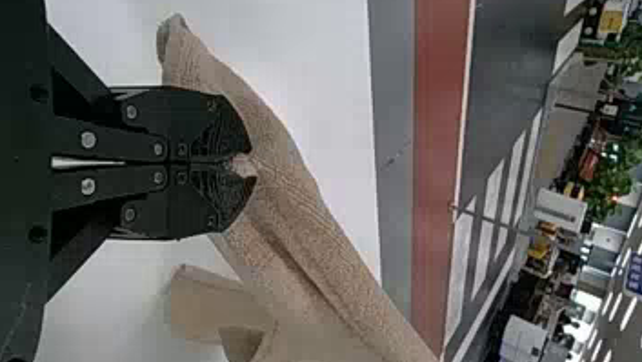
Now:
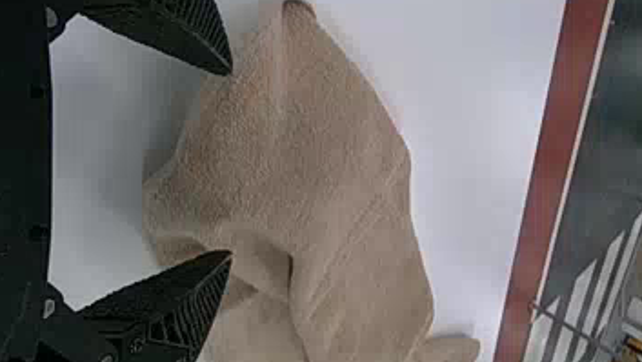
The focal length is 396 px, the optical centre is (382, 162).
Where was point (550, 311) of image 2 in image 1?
[469, 210]
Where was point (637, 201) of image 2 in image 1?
[533, 101]
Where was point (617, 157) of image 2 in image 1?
[508, 63]
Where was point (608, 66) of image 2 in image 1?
out of view
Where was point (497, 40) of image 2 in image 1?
out of view
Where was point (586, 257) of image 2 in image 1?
[494, 158]
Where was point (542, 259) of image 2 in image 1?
[454, 165]
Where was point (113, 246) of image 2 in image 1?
out of view
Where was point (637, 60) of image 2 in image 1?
out of view
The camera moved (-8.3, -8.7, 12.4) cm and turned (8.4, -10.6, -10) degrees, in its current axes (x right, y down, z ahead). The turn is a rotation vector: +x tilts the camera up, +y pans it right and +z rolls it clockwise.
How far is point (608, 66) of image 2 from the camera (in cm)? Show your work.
In image 1: out of view, so can't triangulate
Estimated depth ≈ 286.8 cm
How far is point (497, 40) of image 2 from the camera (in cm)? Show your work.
In image 1: out of view, so can't triangulate
Estimated depth ≈ 39.5 cm
